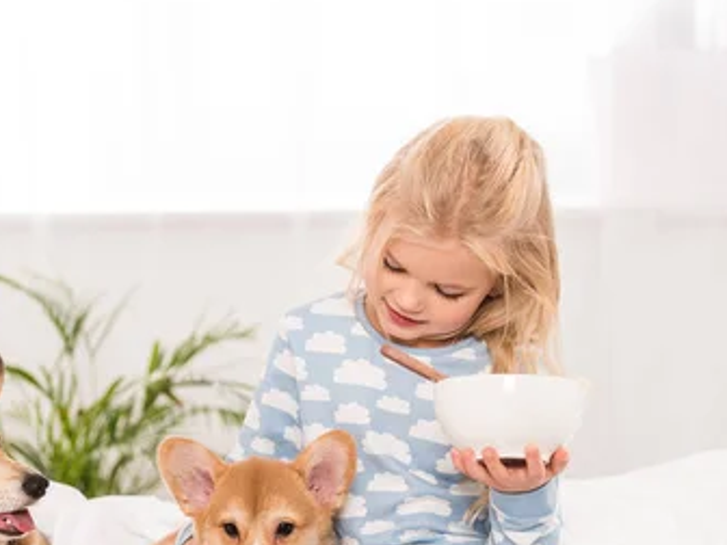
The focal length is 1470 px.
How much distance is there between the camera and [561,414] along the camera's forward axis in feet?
5.17

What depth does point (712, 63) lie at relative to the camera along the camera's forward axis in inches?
144

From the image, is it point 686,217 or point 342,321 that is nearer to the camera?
point 342,321

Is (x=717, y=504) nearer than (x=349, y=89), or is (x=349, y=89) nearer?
(x=717, y=504)

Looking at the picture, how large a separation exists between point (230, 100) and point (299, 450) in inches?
76.1

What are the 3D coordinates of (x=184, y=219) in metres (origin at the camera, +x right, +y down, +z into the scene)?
(-0.45, -0.13, 3.65)

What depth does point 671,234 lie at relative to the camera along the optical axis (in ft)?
12.1

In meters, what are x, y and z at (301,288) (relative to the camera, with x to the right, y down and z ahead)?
(-0.15, 0.04, 3.66)

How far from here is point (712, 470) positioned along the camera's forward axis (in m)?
2.49

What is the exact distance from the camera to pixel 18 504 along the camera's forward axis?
1611mm

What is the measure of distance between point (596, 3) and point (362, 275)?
2055mm

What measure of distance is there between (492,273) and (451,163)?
0.14 meters

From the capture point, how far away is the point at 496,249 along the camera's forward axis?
68.4 inches

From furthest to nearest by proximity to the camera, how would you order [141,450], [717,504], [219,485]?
1. [141,450]
2. [717,504]
3. [219,485]

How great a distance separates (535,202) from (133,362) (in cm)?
208

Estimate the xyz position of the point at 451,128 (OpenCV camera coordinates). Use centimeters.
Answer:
(11, -17, 181)

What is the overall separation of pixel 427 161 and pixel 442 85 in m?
1.91

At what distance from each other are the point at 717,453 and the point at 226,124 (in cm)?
158

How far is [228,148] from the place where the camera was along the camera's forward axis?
368cm

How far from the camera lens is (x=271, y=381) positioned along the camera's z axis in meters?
1.86

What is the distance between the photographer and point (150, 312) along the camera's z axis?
12.1 ft

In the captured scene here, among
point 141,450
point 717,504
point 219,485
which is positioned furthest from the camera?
point 141,450

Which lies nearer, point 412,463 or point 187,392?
point 412,463
